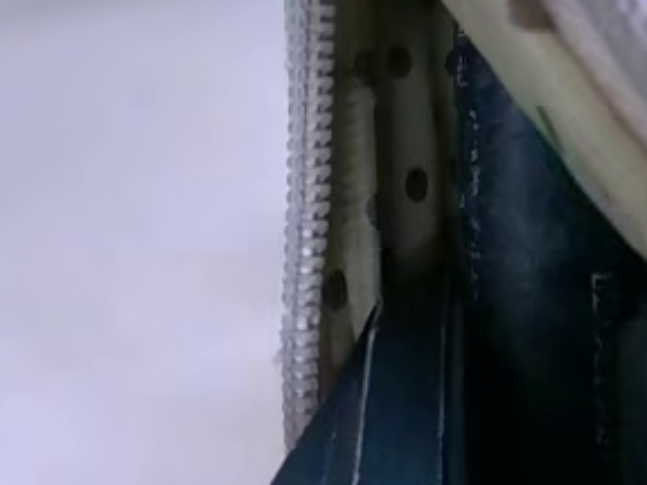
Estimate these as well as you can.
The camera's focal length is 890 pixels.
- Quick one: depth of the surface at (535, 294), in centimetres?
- 7.8 cm
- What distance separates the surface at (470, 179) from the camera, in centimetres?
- 8.0 cm
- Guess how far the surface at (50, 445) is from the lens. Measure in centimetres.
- 15.3 cm
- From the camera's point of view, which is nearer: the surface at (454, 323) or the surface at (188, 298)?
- The surface at (454, 323)
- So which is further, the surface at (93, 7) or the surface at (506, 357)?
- The surface at (93, 7)
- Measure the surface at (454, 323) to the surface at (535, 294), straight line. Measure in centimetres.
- 0.8 cm
